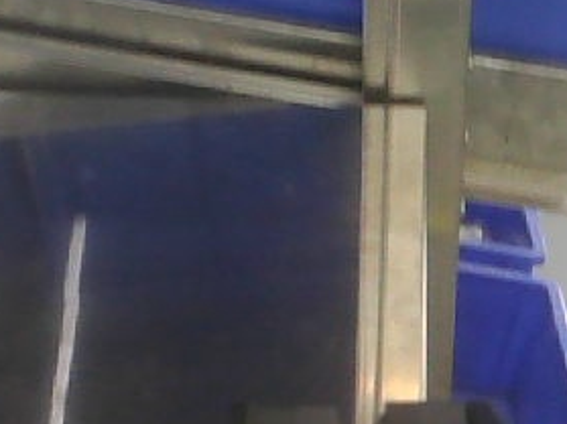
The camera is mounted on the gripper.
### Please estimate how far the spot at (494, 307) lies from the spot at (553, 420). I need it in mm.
160 mm.

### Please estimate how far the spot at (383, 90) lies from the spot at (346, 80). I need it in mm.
38 mm.

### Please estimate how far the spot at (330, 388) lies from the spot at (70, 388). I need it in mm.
90 mm.

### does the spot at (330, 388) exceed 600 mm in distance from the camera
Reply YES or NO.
NO.

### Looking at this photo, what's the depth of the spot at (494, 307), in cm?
116.4 cm.

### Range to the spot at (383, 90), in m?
0.600 m.

